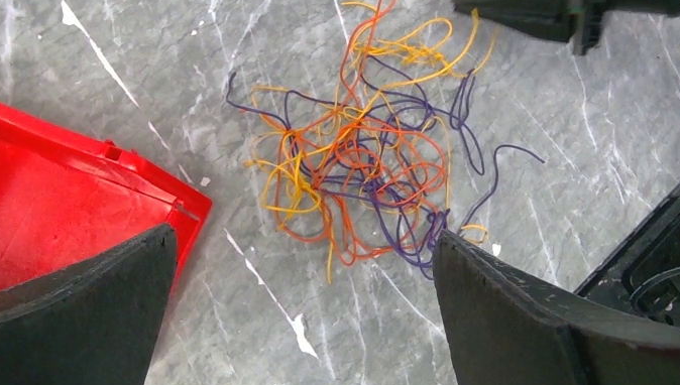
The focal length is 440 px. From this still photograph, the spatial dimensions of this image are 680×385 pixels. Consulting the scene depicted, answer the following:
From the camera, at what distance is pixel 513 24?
32.4 cm

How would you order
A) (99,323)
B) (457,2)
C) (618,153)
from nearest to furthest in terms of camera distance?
(99,323)
(457,2)
(618,153)

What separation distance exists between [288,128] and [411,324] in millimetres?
181

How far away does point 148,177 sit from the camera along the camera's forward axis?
0.244m

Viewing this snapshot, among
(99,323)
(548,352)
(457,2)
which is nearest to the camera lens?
(548,352)

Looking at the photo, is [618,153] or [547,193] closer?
[547,193]

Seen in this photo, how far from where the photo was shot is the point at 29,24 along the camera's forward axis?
0.308m

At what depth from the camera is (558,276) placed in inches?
15.13

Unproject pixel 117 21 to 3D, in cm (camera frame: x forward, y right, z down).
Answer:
(32.5, -17.2, -13.2)

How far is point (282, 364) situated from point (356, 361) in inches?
2.16

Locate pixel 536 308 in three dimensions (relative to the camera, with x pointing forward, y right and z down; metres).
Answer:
(0.083, 0.036, 0.022)

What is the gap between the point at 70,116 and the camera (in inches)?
11.97

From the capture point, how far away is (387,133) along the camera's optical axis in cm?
36.6

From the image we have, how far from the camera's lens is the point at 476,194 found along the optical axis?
14.89 inches

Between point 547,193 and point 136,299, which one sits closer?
point 136,299

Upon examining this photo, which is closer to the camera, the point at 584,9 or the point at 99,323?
the point at 99,323

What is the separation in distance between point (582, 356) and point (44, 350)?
90 millimetres

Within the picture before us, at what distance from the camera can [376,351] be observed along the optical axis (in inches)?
13.04

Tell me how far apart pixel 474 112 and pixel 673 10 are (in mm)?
153

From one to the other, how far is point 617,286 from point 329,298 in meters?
0.266

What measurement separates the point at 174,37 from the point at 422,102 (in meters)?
0.211

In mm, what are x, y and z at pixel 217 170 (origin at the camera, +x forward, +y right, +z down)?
(324, -93, -16)

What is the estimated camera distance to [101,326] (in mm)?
96
